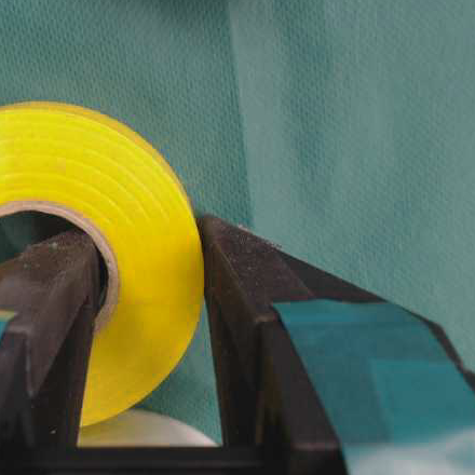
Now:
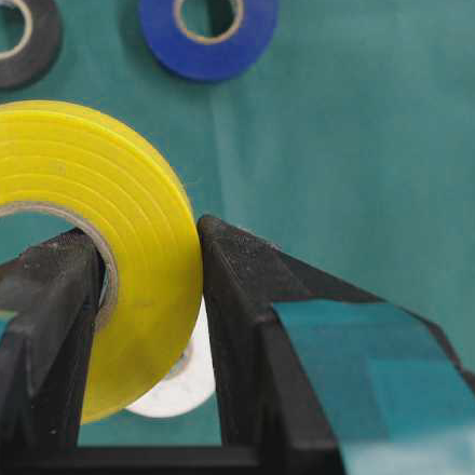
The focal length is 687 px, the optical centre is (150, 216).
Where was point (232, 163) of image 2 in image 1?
[279, 163]
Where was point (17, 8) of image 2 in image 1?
out of view
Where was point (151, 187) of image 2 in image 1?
moved
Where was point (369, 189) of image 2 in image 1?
out of view
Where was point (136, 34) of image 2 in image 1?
out of view
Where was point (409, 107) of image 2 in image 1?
out of view
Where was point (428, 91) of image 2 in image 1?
out of view
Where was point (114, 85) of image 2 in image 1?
out of view
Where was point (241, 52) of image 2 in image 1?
out of view
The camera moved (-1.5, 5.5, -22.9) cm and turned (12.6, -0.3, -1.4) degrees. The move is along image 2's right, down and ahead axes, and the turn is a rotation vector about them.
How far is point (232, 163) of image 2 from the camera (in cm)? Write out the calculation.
In image 1: (279, 163)
Lens distortion: small
Corrected for the turn = (279, 163) rotated by (-12.6, 0.3, 1.4) degrees = (283, 318)
Disparity in y = 318 - 163 = 155 px
Pixels from centre = 318 - 216 = 102 px
Depth = (focal length * move down - pixels from centre * move ahead) / disparity = (687 * 5.5 - 102 * (-22.9)) / 155 = (3778.5 - (-2335.8)) / 155 = 6114.3 / 155 = 39.4 cm
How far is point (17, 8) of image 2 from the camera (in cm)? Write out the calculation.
In image 1: out of view, so can't triangulate
Depth ≈ 39.1 cm
